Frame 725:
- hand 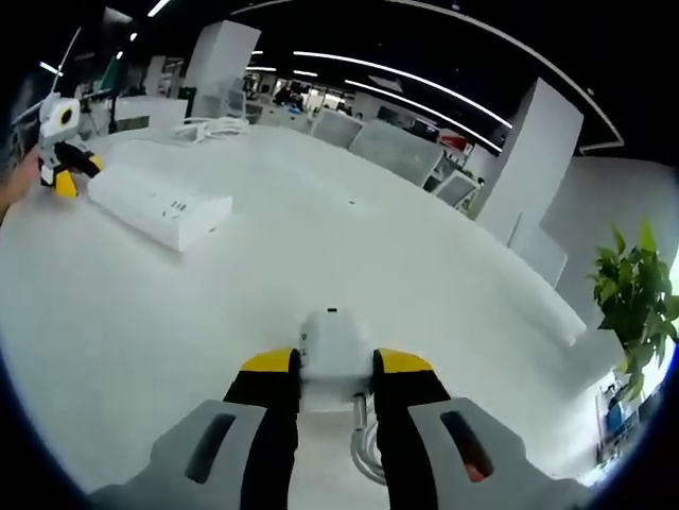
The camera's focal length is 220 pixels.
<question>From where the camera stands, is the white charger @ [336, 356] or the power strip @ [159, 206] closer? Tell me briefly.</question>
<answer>It's the white charger.</answer>
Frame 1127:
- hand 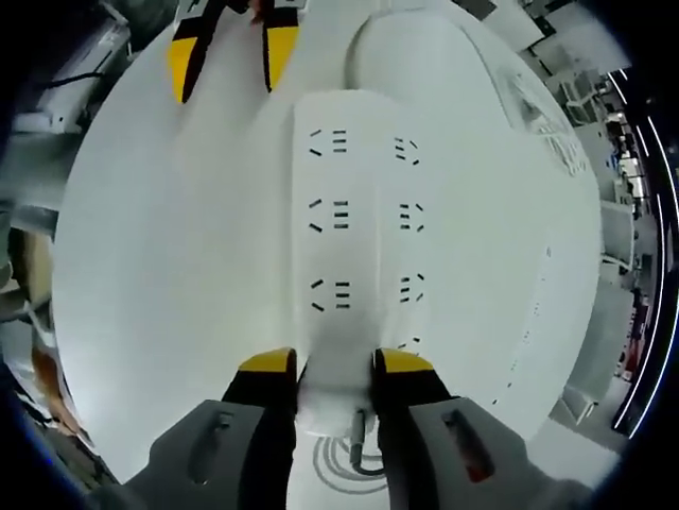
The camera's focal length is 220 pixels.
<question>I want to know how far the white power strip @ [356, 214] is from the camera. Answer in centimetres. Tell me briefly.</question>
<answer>Looks like 12.4 cm.</answer>
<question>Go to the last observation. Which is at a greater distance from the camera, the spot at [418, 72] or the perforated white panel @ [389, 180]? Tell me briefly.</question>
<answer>The more distant is the spot at [418, 72].</answer>
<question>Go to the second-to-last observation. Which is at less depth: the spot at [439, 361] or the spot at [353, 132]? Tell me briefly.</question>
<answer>The spot at [439, 361] is nearer.</answer>
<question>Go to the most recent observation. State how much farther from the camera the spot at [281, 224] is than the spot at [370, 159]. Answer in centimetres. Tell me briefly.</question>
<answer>The spot at [281, 224] is 2.5 cm farther back.</answer>
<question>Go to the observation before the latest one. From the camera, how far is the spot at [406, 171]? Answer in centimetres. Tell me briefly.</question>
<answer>96.1 cm from the camera.</answer>
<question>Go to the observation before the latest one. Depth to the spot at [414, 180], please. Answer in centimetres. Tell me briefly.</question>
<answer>94.3 cm, roughly.</answer>
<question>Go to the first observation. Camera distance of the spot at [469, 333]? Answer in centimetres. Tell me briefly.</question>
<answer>Close to 23.3 cm.</answer>
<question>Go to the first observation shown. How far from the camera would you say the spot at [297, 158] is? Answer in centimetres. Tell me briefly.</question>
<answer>Maybe 54.1 cm.</answer>
